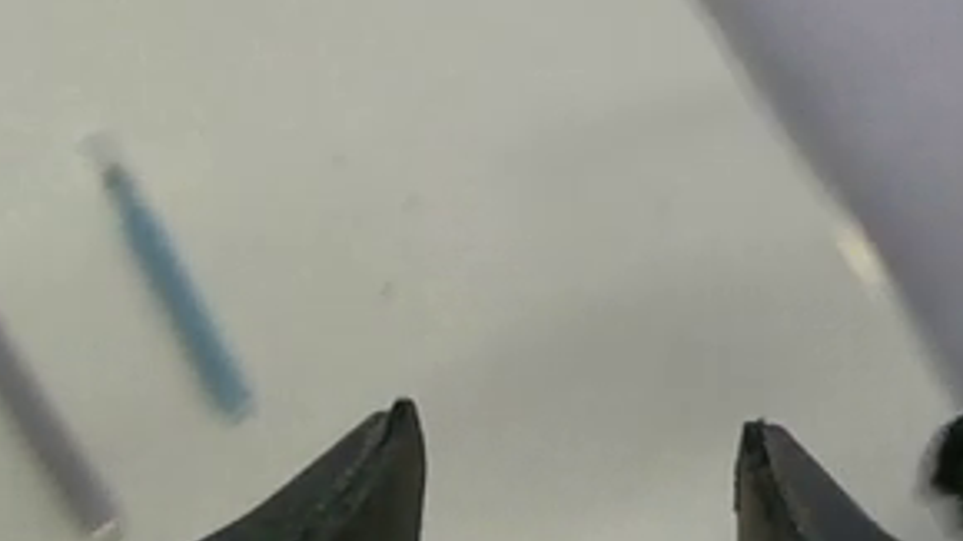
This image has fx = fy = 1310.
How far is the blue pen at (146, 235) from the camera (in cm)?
50.5
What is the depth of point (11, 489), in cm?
41.3
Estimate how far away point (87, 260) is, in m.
0.465
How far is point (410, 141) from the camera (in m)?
0.586
